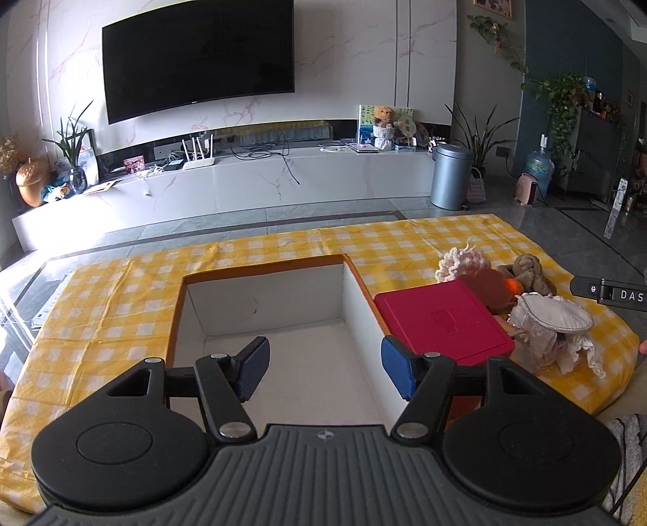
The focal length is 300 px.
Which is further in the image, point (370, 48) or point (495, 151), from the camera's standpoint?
point (495, 151)

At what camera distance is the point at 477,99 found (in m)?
1.838

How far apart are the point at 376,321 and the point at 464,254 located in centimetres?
25.0

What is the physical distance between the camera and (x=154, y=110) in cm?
139.1

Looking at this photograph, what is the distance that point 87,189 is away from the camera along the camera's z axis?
1.448 meters

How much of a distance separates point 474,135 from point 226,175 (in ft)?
5.564

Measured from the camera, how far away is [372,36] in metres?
1.472

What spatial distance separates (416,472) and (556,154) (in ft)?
10.158

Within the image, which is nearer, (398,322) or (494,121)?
(398,322)

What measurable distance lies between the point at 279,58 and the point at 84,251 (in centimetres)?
162.6

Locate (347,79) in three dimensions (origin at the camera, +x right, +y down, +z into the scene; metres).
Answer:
(0.144, -1.203, 1.626)

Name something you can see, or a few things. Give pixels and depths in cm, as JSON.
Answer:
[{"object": "yellow checked cloth", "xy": [121, 300], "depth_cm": 46.9}, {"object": "low white cabinet", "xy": [243, 186], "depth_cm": 166.1}, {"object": "open cardboard box", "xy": [283, 324], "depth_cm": 41.6}, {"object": "red lid", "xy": [441, 320], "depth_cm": 28.0}]

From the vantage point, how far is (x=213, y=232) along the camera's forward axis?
153.4cm

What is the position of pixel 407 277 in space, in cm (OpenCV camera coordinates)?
(14.8, 1.2, 52.5)

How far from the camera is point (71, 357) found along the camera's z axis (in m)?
0.347

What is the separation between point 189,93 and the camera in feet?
4.575

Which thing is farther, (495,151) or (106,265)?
(495,151)

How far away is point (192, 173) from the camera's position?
154.1 cm
